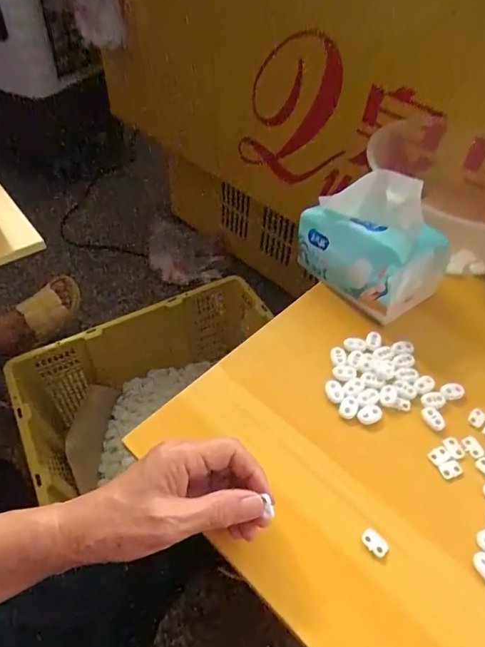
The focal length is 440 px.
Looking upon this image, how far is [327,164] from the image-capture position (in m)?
0.813

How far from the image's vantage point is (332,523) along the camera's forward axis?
33.1 centimetres

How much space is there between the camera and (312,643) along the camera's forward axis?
0.941 ft

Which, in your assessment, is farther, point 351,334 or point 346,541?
point 351,334

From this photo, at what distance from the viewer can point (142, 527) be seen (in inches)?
10.53

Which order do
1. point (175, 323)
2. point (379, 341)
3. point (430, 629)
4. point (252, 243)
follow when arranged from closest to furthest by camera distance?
point (430, 629) → point (379, 341) → point (175, 323) → point (252, 243)

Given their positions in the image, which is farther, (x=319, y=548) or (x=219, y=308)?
(x=219, y=308)

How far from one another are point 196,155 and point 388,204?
1.713 feet

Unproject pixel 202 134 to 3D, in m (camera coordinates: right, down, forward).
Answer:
(-0.070, -0.337, 0.778)

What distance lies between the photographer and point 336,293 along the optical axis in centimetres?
47.2

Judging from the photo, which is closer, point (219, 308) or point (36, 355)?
point (36, 355)

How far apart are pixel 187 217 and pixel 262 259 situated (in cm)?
22.5

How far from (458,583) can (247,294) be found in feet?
2.188

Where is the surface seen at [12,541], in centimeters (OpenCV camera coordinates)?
(-14.3, 13.5, 27.1)

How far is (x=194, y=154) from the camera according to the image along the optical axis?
0.855m

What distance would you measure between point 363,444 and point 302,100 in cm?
59.6

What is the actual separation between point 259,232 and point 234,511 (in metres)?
0.887

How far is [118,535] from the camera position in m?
0.267

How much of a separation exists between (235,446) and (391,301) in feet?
0.765

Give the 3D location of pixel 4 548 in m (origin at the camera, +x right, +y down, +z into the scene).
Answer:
(-0.147, 0.139, 0.270)

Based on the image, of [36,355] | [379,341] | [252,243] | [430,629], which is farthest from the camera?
[252,243]

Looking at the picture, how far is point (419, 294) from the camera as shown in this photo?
0.465 meters

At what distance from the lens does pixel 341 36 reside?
624 millimetres
